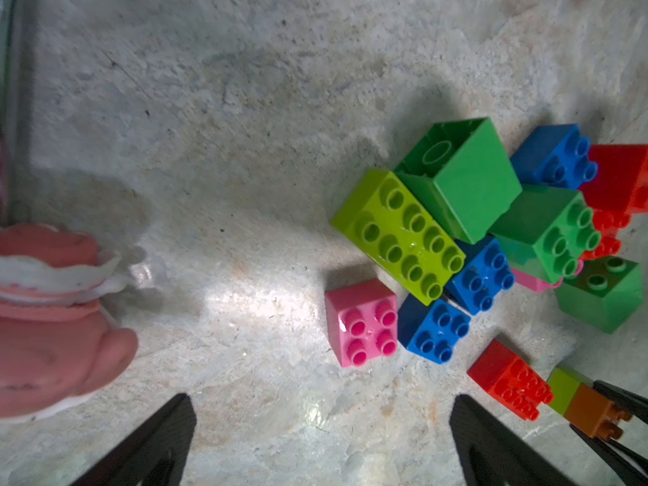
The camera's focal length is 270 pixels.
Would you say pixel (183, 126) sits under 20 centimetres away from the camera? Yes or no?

Yes.

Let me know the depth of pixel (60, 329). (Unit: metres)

Approximately 0.084 metres.

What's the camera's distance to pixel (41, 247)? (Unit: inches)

Approximately 3.0 inches.

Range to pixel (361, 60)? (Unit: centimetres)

Approximately 11.4 centimetres.

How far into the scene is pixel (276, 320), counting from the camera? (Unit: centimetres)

Approximately 13.6 centimetres.

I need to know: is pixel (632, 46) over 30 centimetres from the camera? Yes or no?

No.

